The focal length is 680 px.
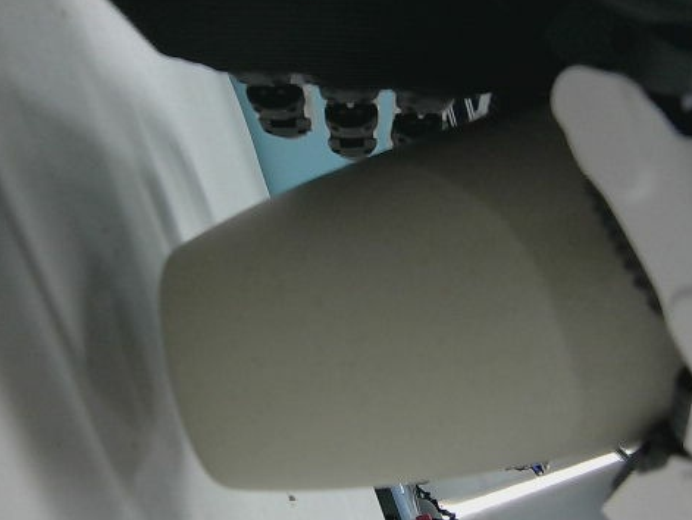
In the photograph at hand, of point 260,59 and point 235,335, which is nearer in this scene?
point 260,59

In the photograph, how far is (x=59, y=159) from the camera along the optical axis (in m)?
0.147

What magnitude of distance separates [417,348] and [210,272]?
4.3 centimetres

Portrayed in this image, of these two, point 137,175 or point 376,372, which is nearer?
point 376,372

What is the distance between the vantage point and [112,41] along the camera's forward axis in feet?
0.726

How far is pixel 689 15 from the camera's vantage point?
2.59 inches

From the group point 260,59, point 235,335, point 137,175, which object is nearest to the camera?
point 260,59

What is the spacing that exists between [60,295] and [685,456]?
0.109 metres

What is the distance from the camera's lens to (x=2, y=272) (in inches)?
4.28

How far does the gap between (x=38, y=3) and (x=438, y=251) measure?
0.123 m

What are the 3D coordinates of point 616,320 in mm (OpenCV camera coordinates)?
(41, 9, 102)

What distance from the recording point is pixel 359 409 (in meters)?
0.115

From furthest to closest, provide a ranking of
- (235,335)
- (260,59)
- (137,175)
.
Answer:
1. (137,175)
2. (235,335)
3. (260,59)

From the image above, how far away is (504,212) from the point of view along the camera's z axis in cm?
10.7

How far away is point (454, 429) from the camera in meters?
0.115

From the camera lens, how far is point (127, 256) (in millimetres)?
169

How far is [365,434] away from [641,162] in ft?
0.213

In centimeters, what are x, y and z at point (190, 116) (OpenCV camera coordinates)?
(-7.2, -6.6, 31.3)

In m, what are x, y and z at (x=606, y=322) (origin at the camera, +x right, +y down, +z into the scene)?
(0.039, 0.009, 0.102)

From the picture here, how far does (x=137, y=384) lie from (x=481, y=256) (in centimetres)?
8.4

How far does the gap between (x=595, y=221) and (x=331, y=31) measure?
1.90 inches

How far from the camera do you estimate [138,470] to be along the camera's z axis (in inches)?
5.36

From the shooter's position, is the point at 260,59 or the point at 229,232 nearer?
the point at 260,59
